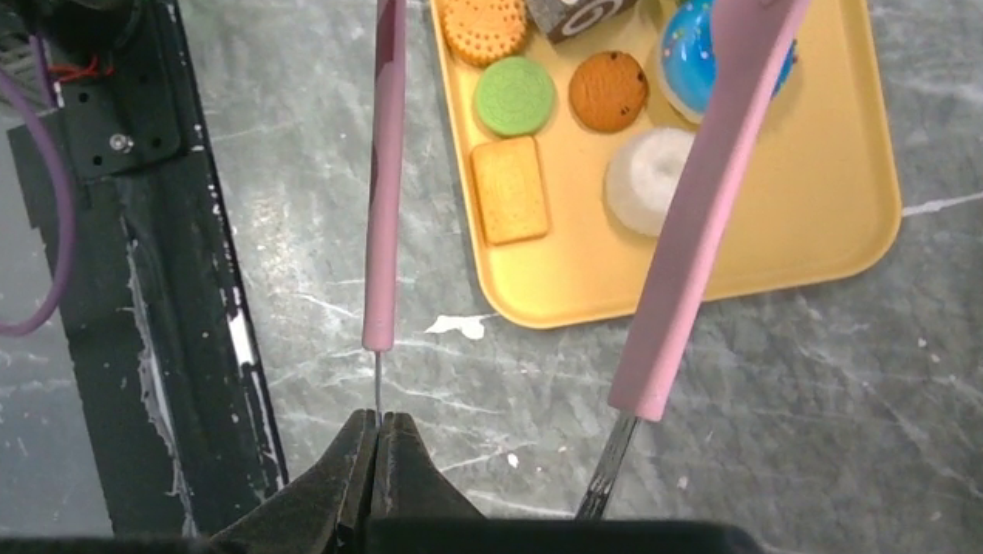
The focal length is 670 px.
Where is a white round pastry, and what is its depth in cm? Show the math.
Position in the image: (645, 167)
Opposite edges: (625, 225), (660, 127)
Apparent size = √((660 - 625)² + (225 - 127)²) = 104 px
Actual size ≈ 5.2 cm
Distance = focal length × actual size / apparent size = 670 × 5.2 / 104 = 33.5 cm
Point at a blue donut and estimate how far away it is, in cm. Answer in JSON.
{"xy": [685, 75], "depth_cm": 34.0}
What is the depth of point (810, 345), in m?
0.36
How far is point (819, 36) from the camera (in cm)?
35.7
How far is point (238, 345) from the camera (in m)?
0.41
